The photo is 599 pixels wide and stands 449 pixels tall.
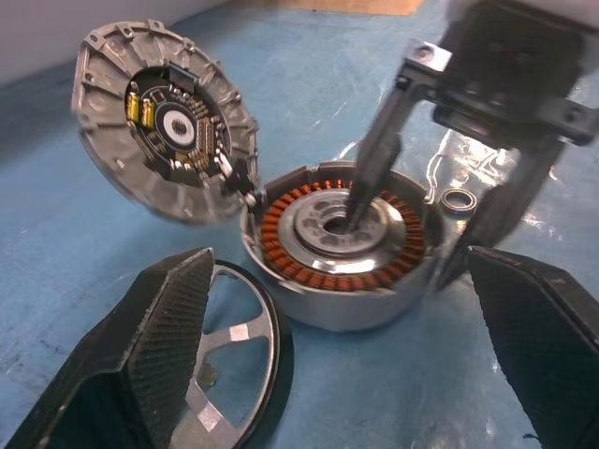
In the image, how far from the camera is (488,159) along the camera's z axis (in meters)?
0.245

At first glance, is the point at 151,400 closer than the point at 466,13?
Yes

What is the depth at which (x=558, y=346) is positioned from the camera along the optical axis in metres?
0.065

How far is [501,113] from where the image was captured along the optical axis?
12.5 centimetres

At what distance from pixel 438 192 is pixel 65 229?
23.1 centimetres

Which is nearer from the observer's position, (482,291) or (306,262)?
(482,291)

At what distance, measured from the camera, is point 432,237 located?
6.52 inches

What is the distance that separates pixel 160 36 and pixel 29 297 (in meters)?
0.147

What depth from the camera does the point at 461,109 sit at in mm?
138

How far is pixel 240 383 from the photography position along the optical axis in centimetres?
14.5

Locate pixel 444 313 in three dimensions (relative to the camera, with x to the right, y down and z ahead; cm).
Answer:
(6.4, 3.9, 16.3)

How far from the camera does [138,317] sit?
66 millimetres

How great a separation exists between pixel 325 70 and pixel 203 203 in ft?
0.877

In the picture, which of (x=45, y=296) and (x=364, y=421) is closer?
(x=364, y=421)

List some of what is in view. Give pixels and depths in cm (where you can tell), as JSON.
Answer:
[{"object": "motor housing", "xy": [346, 238], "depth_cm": 16.2}, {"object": "small metal ring", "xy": [458, 198]}, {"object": "lid", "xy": [163, 118], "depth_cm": 15.7}, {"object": "spoked rotor", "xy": [235, 337], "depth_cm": 15.2}]

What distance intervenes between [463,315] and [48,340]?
19.1cm

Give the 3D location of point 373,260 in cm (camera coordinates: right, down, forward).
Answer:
(3.1, 1.4, 15.5)

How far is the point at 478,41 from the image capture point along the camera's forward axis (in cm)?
12.3
